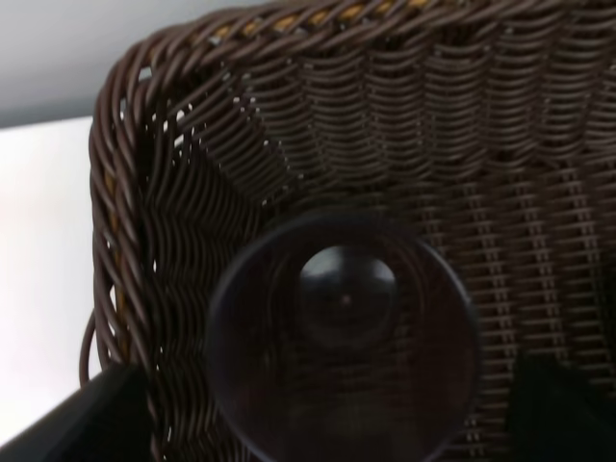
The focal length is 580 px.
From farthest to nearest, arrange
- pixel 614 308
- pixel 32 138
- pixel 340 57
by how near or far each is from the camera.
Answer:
pixel 32 138, pixel 614 308, pixel 340 57

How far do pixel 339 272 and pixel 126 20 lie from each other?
0.171 meters

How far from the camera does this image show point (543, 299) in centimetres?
27.6

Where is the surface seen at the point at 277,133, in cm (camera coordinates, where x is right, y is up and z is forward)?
(-1.2, 4.1, 25.0)

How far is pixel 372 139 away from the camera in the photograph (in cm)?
25.9

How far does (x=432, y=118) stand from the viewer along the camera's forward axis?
247 mm

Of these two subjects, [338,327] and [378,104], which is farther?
[338,327]

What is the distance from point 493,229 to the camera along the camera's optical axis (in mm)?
282

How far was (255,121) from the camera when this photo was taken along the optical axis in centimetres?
23.9

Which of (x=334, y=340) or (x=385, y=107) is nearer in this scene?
(x=385, y=107)

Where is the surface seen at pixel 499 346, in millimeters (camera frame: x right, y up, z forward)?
(90, -55, 275)

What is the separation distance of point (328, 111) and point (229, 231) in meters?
0.079

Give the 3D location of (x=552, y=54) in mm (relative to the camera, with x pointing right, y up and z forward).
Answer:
(91, 65, 218)

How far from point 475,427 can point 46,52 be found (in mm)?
293

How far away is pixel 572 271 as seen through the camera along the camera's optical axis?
27.5cm

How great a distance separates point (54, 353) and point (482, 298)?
219mm

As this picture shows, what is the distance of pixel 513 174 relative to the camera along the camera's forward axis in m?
0.282

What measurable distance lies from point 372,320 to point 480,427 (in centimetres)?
6.9

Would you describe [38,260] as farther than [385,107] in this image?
Yes

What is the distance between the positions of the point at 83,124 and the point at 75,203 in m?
0.046

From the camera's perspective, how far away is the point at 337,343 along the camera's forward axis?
287 millimetres

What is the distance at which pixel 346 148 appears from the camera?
0.265 m

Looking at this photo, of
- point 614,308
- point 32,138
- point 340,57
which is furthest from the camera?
point 32,138
